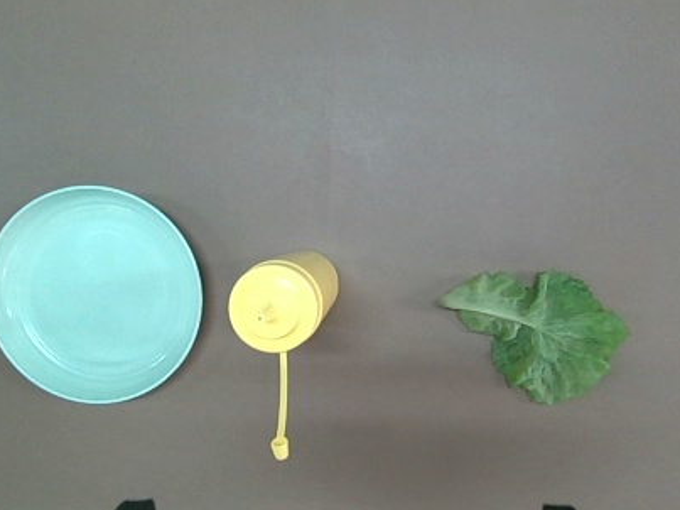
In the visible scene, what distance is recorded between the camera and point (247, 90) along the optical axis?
610mm

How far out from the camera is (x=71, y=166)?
62.9cm

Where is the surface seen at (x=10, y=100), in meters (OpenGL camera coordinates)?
(-0.300, 0.141, -0.631)

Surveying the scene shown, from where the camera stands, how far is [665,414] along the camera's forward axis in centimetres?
58.9

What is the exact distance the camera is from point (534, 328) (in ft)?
1.898

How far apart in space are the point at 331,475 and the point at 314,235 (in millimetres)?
230

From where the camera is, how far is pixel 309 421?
2.038 ft

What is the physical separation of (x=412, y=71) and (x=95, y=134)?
0.973 feet

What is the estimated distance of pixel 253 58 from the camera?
1.994ft

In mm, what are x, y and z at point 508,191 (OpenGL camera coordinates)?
(155, 58, -593)

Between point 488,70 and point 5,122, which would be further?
point 5,122

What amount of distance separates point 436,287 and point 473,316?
43mm

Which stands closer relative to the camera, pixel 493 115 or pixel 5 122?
pixel 493 115

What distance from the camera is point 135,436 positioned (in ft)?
2.094

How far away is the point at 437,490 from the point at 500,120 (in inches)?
13.93

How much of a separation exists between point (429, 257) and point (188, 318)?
0.751ft

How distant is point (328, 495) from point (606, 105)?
1.476 feet

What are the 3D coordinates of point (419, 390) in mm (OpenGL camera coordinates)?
(75, -129, -610)

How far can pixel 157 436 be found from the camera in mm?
636

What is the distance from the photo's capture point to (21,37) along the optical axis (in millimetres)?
627

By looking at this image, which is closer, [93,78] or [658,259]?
[658,259]
